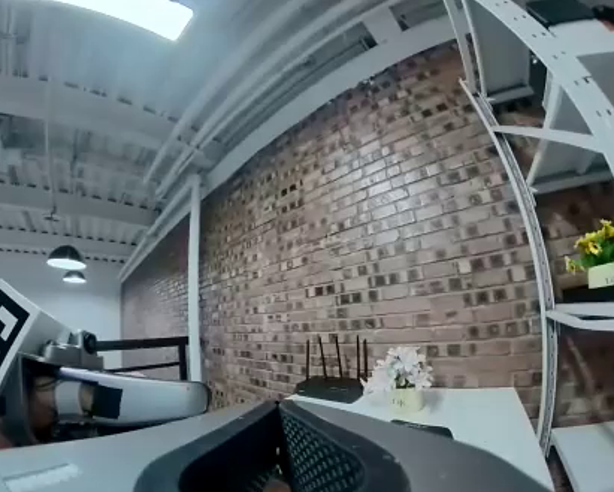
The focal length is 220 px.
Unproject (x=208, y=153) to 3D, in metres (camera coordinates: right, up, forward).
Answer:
(-0.953, 0.959, 2.105)

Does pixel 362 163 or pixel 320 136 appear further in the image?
pixel 320 136

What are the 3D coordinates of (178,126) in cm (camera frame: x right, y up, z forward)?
(-97.1, 98.8, 155.9)

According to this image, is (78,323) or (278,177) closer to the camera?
(278,177)

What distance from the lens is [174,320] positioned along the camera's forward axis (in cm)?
228.1

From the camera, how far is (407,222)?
3.150 feet

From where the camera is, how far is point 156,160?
6.002 feet

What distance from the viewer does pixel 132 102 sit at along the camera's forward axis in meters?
1.57

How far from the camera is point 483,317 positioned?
2.276 feet

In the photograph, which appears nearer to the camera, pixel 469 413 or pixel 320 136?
pixel 469 413

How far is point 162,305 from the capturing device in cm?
261.2

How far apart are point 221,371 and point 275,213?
1.31 metres

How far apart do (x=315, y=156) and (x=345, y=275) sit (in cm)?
75.3

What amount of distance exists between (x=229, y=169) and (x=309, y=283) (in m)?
1.40

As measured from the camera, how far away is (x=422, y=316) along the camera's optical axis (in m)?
0.83

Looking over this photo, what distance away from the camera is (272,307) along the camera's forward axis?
1.34 metres

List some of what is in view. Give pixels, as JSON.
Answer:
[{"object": "case", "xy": [420, 431]}]

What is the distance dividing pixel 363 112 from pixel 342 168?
352 millimetres
